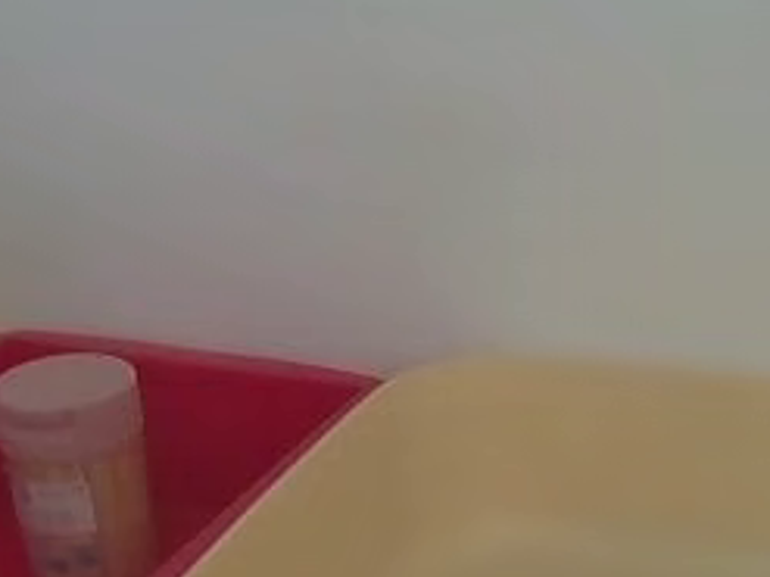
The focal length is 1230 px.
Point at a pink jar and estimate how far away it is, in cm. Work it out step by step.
Pixel: (70, 410)
Opposite edges: (12, 489), (144, 467)
Apparent size = √((144 - 12)² + (489 - 467)²) = 134 px
Physical size ≈ 4.5 cm
Distance = focal length · physical size / apparent size = 1230 · 4.5 / 134 = 41.3 cm
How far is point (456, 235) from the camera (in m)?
0.46
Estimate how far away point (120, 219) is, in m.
0.50
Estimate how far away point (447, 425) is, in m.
0.47
